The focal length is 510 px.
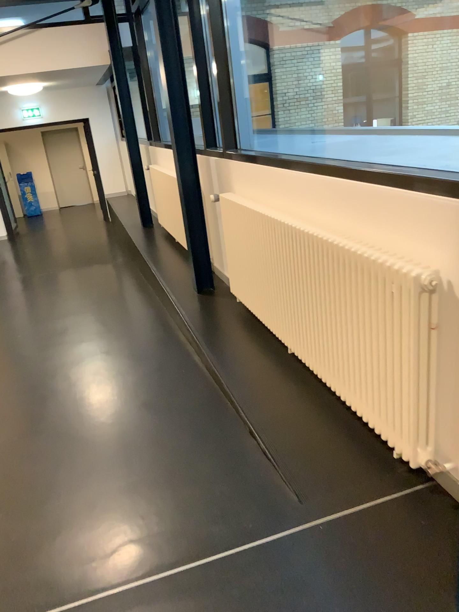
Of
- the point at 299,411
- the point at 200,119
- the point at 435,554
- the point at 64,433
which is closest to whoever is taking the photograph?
the point at 435,554

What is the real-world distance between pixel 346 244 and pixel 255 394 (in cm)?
100

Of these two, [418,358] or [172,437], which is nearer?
[418,358]

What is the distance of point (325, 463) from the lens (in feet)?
6.76

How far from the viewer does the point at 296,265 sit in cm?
251

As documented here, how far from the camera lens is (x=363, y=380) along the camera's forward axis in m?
2.07

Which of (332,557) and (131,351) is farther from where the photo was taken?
(131,351)

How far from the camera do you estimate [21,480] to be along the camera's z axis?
2285mm

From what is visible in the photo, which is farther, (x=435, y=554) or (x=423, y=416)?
(x=423, y=416)

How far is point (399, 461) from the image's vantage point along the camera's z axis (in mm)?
2008

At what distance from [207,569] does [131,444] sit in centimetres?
89

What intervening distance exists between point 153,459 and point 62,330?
2.35 meters

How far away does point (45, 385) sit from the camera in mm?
3303

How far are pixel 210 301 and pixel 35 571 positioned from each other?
2513 mm

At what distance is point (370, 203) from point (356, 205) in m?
0.11

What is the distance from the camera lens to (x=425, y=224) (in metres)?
1.67

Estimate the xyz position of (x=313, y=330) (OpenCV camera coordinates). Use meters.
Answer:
(0.41, 0.15, 2.46)

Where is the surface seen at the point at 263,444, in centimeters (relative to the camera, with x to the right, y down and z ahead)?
(15, 64, 224)

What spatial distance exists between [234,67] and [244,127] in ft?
1.36

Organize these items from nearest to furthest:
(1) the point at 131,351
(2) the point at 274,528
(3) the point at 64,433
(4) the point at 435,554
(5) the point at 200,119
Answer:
(4) the point at 435,554
(2) the point at 274,528
(3) the point at 64,433
(1) the point at 131,351
(5) the point at 200,119

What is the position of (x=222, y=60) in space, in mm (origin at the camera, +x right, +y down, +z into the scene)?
(-46, -1809, 3840)

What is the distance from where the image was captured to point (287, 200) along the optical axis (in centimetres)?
269

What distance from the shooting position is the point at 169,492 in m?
2.05
